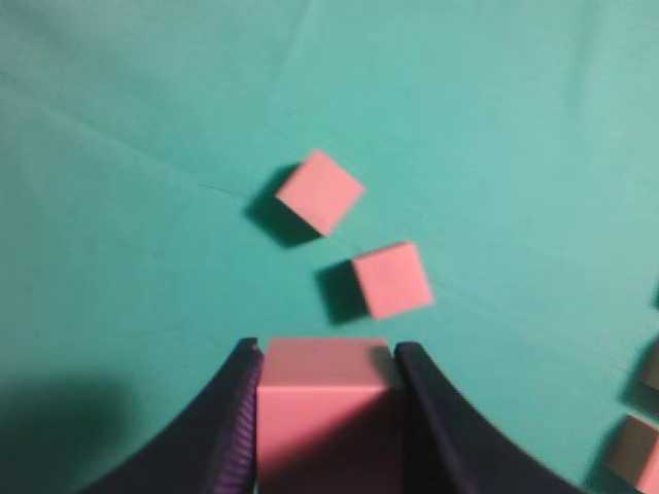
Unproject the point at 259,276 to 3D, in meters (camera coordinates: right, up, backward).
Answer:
(-0.037, -0.025, -0.262)

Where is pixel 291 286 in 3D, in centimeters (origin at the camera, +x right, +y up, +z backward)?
(-2.1, -3.0, -26.3)

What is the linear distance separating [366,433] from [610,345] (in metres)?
0.222

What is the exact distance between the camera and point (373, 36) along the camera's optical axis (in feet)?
0.883

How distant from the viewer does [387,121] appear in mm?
267

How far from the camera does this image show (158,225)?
26.1 centimetres

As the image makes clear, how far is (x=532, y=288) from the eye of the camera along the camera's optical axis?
271 millimetres

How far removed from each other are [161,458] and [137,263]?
0.204 m

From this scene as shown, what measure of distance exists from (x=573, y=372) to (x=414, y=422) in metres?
0.210

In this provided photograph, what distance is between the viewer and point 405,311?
244 mm

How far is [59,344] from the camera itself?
0.256 metres

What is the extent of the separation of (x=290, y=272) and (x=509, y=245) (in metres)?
0.117

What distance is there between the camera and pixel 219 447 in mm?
78

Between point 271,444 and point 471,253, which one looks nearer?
point 271,444

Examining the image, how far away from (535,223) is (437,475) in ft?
0.703

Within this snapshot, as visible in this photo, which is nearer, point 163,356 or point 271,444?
point 271,444

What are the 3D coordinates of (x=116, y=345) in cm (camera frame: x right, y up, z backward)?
(-10.9, -5.9, -25.8)

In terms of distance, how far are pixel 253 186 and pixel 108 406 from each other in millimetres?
134

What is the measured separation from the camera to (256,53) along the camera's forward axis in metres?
0.266

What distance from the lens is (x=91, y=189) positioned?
0.260m
